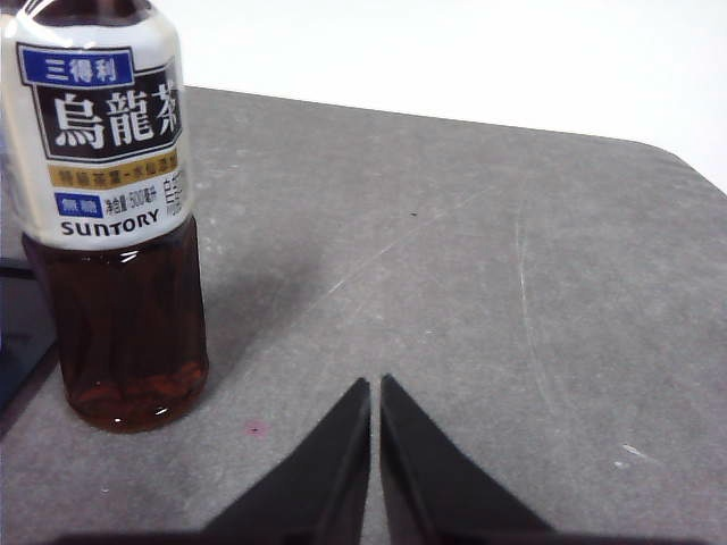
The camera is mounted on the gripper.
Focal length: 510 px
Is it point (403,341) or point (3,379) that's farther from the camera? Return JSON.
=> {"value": "point (403,341)"}
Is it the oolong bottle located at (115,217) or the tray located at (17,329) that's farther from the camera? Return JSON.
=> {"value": "tray"}
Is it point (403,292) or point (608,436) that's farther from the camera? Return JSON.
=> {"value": "point (403,292)"}
